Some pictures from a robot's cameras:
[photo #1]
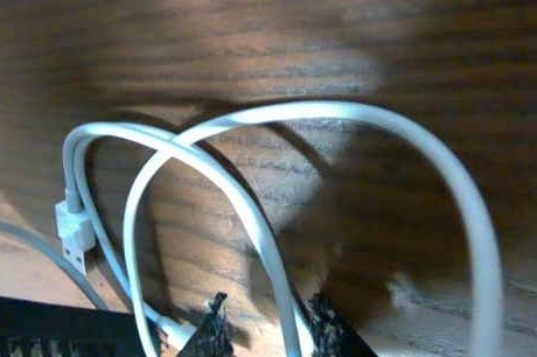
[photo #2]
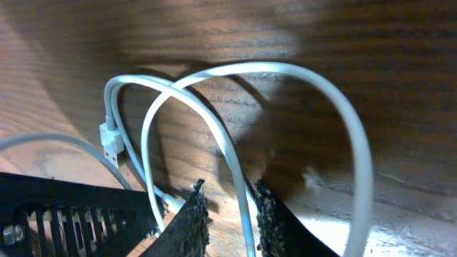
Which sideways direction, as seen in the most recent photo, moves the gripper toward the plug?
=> left
